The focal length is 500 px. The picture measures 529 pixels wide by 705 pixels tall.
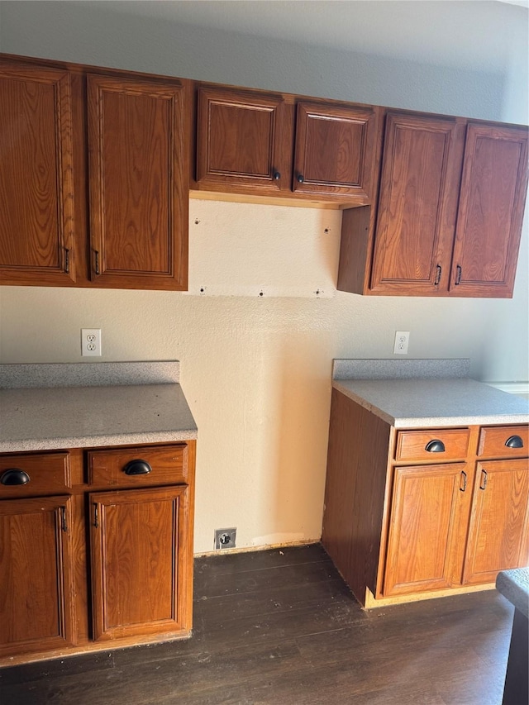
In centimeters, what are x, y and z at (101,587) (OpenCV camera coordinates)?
(-57, 81, 172)

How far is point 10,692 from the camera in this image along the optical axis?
164cm

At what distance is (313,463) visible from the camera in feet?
8.25

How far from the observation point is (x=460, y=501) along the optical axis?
81.0 inches

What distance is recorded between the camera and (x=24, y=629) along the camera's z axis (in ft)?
5.56

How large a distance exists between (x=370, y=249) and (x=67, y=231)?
3.81 feet

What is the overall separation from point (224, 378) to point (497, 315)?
1474 millimetres

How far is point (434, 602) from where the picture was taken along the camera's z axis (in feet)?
7.22

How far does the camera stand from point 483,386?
2.45 metres

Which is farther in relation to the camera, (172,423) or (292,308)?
(292,308)

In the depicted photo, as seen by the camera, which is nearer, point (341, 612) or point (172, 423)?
point (172, 423)

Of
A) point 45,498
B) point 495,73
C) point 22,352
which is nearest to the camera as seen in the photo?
point 45,498

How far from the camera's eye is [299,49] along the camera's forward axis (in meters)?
2.11

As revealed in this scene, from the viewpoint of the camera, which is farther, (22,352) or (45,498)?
(22,352)

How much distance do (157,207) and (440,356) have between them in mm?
1613

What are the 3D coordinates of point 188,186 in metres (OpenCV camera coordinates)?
(-0.27, -0.60, 1.79)

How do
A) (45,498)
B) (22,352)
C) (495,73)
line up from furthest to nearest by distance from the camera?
(495,73)
(22,352)
(45,498)

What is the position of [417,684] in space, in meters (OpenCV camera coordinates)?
(0.54, 1.18, 1.76)

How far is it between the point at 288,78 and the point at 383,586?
2.17m

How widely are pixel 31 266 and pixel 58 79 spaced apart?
0.61 meters

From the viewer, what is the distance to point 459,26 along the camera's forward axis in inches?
89.7

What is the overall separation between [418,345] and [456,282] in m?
0.47

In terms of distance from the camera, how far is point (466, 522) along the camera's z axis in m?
2.08
